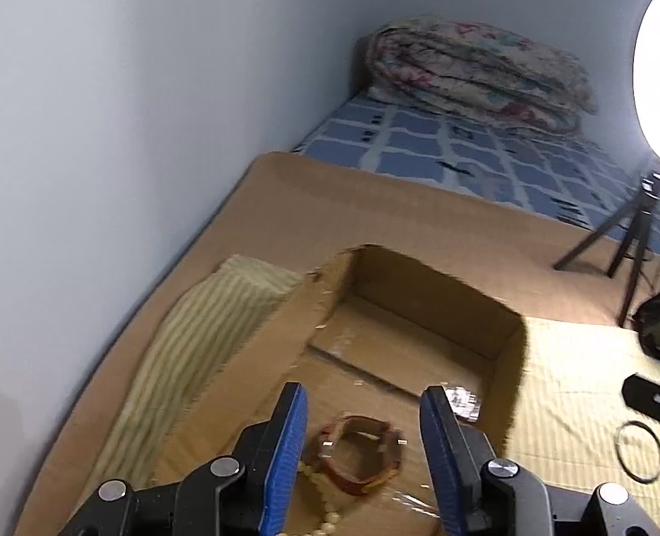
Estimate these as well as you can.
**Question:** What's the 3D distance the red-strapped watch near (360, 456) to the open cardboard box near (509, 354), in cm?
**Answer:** 14.9 cm.

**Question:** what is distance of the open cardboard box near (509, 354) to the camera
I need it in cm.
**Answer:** 28.6 cm.

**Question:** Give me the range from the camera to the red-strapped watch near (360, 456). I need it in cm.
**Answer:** 24.3 cm.

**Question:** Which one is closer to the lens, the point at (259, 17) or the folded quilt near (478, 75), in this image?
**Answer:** The point at (259, 17).

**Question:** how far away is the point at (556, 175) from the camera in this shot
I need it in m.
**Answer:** 0.822 m.

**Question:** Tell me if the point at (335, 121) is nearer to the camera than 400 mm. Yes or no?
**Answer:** No.

